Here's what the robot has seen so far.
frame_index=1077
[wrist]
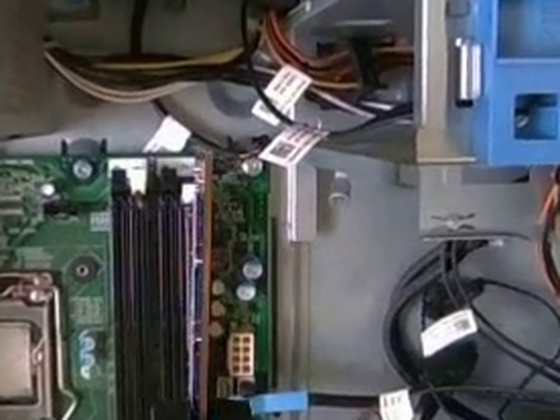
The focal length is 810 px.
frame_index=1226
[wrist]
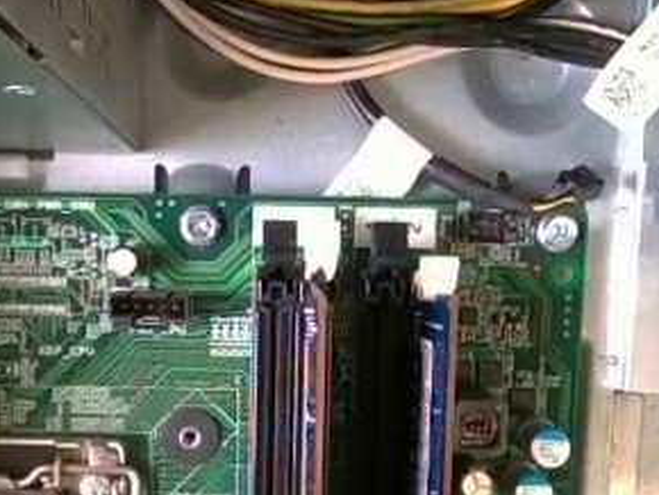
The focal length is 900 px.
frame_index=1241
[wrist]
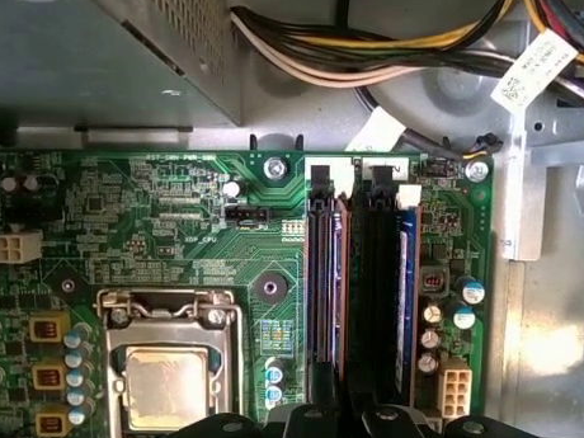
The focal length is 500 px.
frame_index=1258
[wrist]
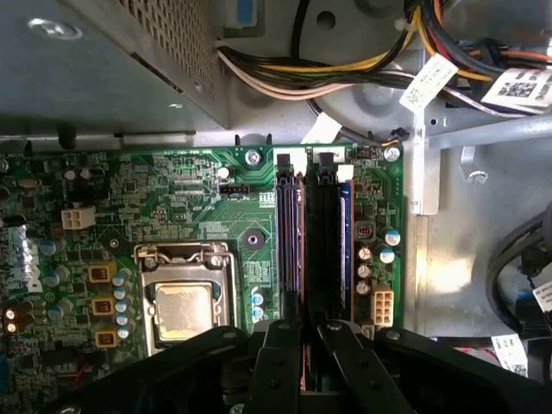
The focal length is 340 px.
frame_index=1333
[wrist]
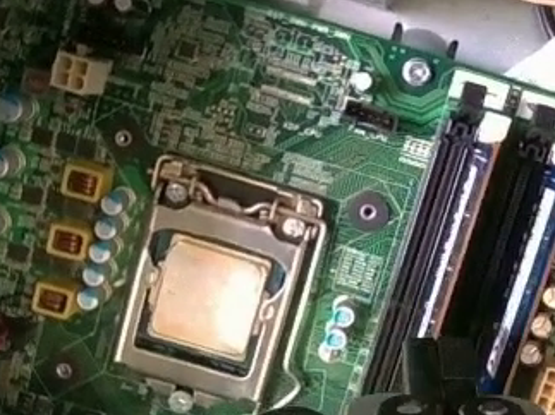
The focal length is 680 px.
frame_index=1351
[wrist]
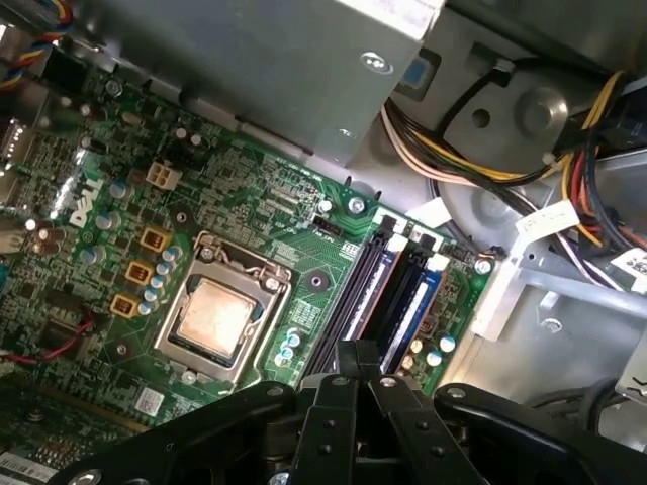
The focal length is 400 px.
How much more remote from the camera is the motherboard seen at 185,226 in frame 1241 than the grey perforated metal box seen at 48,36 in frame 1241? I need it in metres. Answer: Approx. 0.114m.
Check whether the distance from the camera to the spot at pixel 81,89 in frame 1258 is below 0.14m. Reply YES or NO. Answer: YES.
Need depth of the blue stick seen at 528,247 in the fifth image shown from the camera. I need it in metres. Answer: Approx. 0.174m.
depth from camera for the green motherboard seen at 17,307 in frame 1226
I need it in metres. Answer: Approx. 0.178m.
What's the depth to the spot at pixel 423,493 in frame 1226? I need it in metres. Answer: Approx. 0.162m.
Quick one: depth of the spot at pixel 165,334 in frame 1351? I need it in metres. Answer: Approx. 0.200m.
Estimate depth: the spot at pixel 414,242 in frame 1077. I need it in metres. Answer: Approx. 0.381m.
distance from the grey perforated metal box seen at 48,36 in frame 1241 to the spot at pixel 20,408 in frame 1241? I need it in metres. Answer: Approx. 0.171m.
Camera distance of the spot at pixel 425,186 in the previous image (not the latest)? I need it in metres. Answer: Approx. 0.191m.
